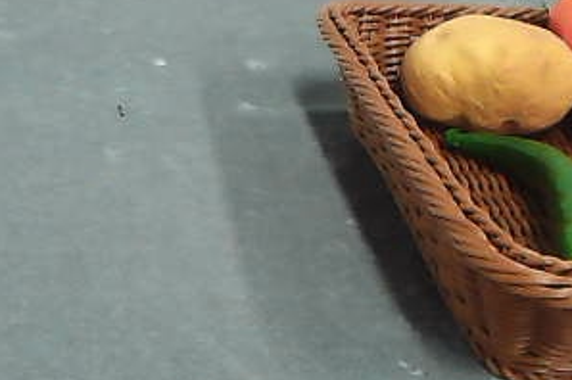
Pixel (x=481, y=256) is 6 cm above the table.
